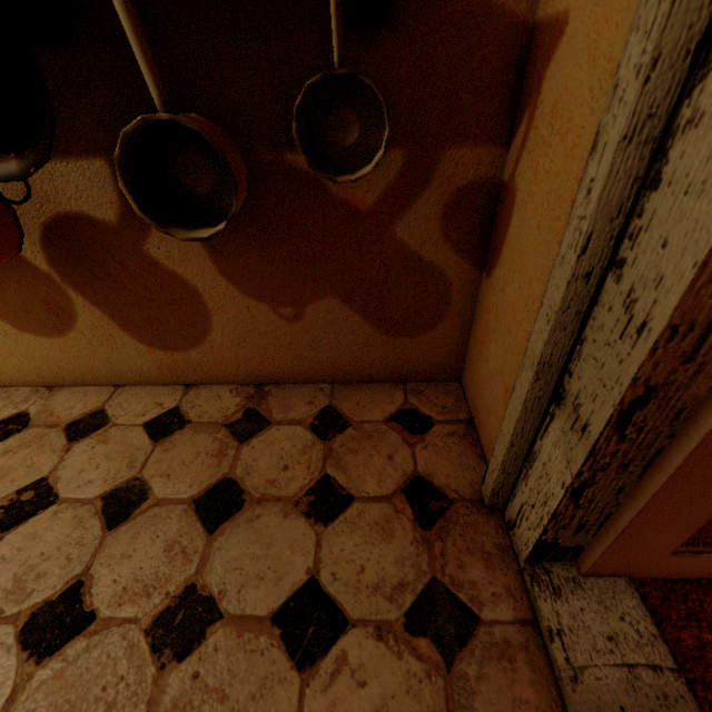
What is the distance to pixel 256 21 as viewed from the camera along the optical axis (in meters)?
0.75

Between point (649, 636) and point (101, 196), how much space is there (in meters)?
1.64

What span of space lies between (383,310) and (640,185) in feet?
2.55

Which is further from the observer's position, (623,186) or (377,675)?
(377,675)

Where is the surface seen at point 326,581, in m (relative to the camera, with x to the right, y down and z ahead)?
(-0.07, 0.53, 0.83)

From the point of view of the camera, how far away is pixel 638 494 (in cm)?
62

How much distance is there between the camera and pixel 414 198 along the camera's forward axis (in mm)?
965

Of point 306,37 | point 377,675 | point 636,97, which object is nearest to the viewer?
point 636,97

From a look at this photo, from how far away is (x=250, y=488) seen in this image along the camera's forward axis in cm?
103

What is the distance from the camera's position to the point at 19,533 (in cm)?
95

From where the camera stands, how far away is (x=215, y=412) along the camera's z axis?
1274 mm

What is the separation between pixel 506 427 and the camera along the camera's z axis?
31.9 inches

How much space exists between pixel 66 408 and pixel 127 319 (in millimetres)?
436

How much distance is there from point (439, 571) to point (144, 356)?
1202 mm

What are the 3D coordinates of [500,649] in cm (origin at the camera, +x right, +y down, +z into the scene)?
(29, 60, 73)

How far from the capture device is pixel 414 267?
109cm

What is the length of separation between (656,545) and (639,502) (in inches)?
6.7

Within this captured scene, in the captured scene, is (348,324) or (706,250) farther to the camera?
(348,324)

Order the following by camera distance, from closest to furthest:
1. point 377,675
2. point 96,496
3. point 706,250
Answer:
point 706,250 < point 377,675 < point 96,496

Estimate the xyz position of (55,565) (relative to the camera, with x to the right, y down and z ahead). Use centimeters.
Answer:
(-74, 52, 88)

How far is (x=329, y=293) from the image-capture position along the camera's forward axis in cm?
114

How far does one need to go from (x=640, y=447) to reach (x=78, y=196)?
141cm

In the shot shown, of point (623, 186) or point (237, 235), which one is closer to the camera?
point (623, 186)
